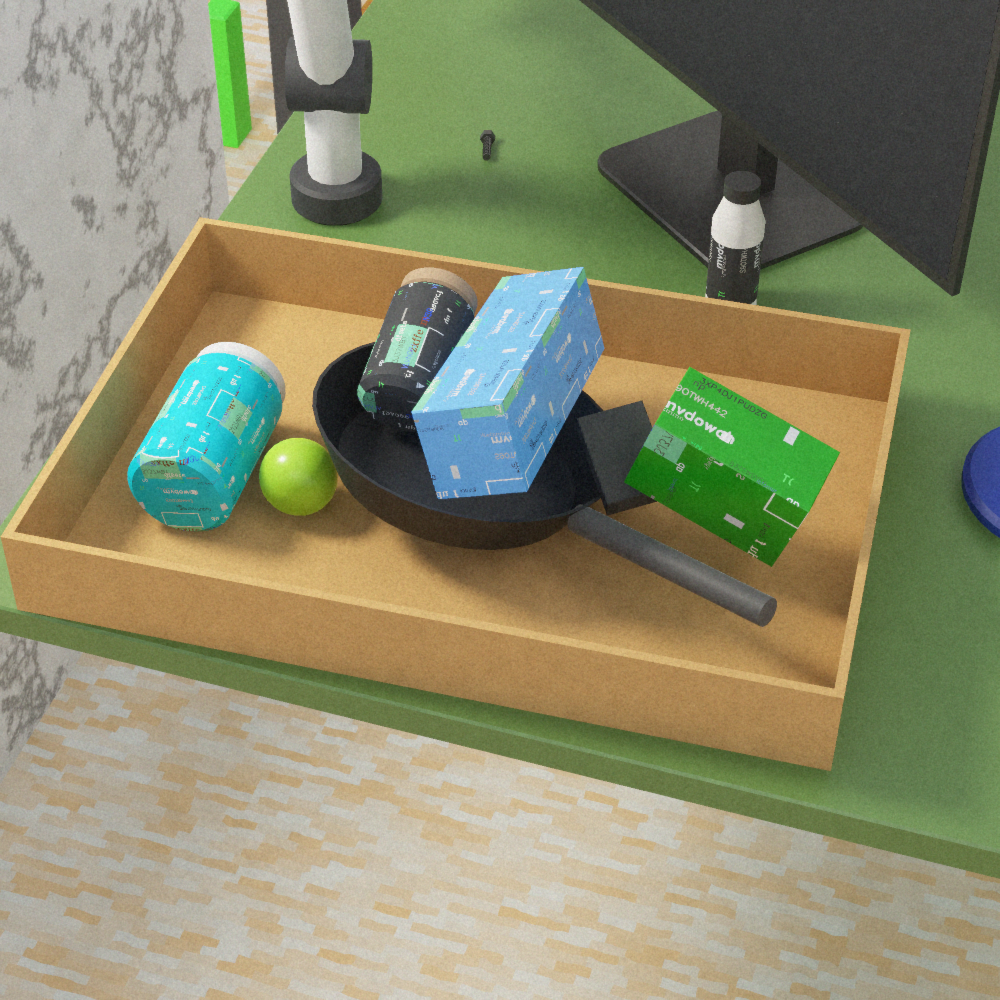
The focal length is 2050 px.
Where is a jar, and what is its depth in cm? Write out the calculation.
Position in the image: (415, 343)
Opposite edges: (375, 419), (451, 272)
Apparent span = sqrt((451 - 375)**2 + (419 - 272)**2) = 165 px
Real span ~ 13.0 cm
Depth = focal length * real span / apparent span = 2050 * 13.0 / 165 = 161.5 cm
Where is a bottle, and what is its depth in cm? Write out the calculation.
Position in the image: (736, 241)
Opposite edges: (730, 300), (743, 171)
Apparent span = sqrt((743 - 730)**2 + (300 - 171)**2) = 130 px
Real span ~ 11.3 cm
Depth = focal length * real span / apparent span = 2050 * 11.3 / 130 = 178.2 cm
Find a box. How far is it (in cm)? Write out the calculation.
Position in the image: (615, 452)
Opposite edges: (609, 409), (636, 506)
Apparent span = sqrt((636 - 609)**2 + (506 - 409)**2) = 101 px
Real span ~ 7.9 cm
Depth = focal length * real span / apparent span = 2050 * 7.9 / 101 = 160.3 cm
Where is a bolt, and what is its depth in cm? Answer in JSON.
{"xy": [487, 143], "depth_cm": 193.4}
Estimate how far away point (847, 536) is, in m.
1.56
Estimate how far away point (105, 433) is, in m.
1.59
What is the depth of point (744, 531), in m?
1.47
